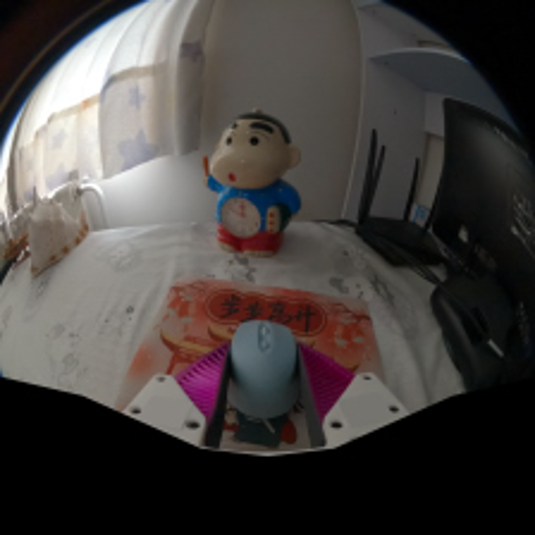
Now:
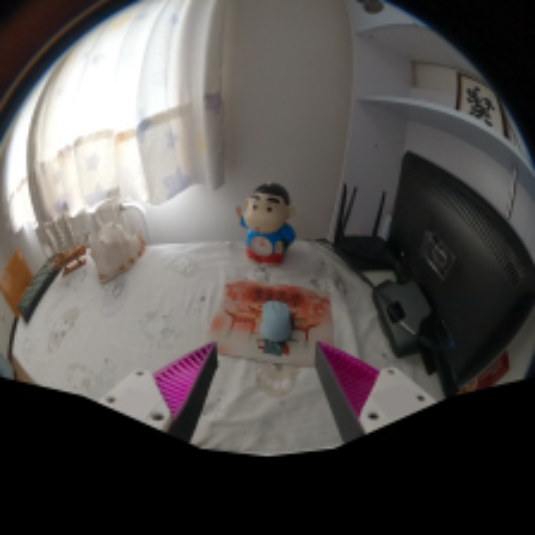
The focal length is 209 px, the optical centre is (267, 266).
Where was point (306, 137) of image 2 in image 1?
[309, 94]
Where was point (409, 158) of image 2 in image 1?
[452, 104]
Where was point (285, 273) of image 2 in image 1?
[284, 268]
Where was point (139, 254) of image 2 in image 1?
[77, 241]
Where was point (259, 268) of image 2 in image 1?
[236, 259]
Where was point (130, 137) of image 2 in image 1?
[94, 102]
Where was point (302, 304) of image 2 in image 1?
[320, 326]
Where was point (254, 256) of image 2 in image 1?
[229, 239]
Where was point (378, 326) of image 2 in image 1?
[446, 352]
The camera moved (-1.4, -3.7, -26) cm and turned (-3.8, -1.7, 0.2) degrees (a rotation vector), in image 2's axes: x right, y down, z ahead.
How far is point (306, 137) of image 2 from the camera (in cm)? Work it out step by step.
Same point in image 1: (309, 94)
Lens distortion: too large to triangulate
Depth ≈ 64.1 cm
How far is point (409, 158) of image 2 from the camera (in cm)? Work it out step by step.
Same point in image 1: (452, 104)
Lens distortion: too large to triangulate
Depth ≈ 35.7 cm
